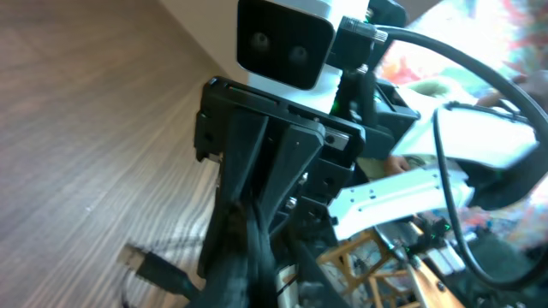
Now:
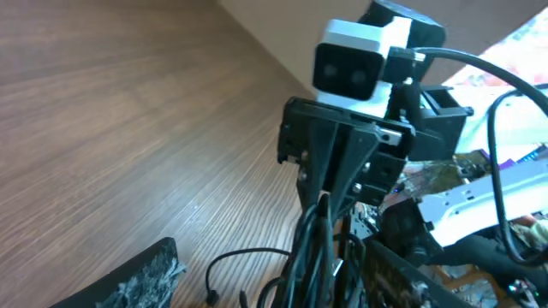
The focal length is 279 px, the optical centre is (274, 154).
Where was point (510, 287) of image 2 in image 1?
[390, 245]
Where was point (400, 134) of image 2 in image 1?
moved
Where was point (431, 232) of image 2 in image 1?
[334, 226]
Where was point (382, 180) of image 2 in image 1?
moved
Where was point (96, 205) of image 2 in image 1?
out of view
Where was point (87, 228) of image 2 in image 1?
out of view
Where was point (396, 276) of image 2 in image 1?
on the gripper
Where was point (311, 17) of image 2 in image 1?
out of view
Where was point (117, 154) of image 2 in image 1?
out of view
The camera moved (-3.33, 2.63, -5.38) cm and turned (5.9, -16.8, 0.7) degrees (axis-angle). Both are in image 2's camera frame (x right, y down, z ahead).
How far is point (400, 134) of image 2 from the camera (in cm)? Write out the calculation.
Match in image 1: it moved, so can't triangulate
Depth ≈ 20.3 cm
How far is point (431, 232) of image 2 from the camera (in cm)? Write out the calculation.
Match in image 1: (334, 226)
Lens distortion: small
With the camera's turn undone = (334, 226) rotated by (-5.9, 16.8, -0.7) degrees = (434, 267)
Parallax in y = 267 − 232 = 35 px
Pixels from centre = 267 − 154 = 113 px
Depth = (focal length × move down − pixels from centre × move ahead) / parallax = (279 × 2.63 − 113 × (-5.38)) / 35 = (733.77 − (-607.94)) / 35 = 1341.71 / 35 = 38.3 cm
